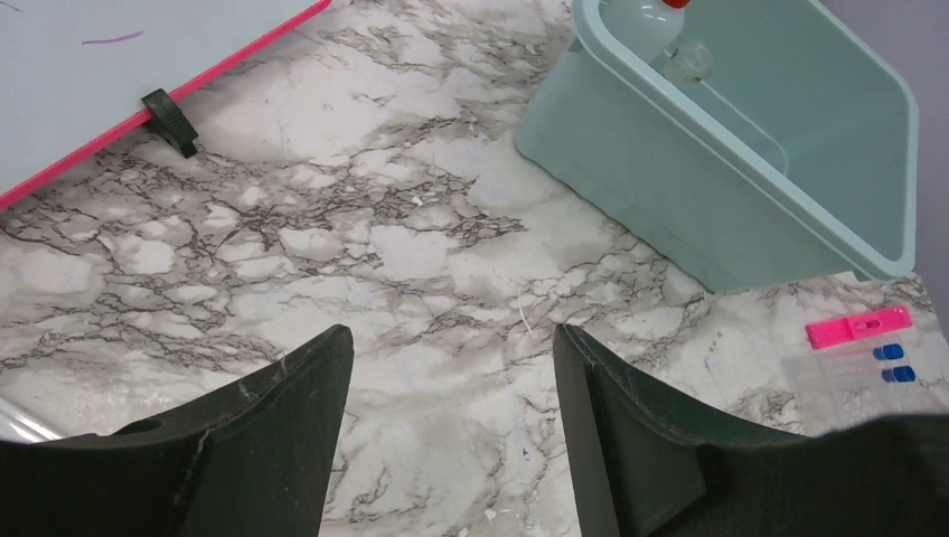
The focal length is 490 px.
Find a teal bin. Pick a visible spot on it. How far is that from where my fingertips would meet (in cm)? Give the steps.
Where the fingertips would meet: pixel (455, 335), depth: about 14.9 cm
Teal bin: pixel (749, 168), depth: about 29.1 cm
Ahead = object depth - fingertip depth = 29.1 - 14.9 = 14.2 cm
Right of the fingertips: about 17.1 cm
Down from the fingertips: about -8.3 cm
Straight-line distance = sqrt(ahead^2 + right^2 + down^2) = sqrt(14.2^2 + 17.1^2 + (-8.3)^2) = 23.7 cm
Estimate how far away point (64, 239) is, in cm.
26.9
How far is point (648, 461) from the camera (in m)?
0.072
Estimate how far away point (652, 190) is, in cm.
36.3
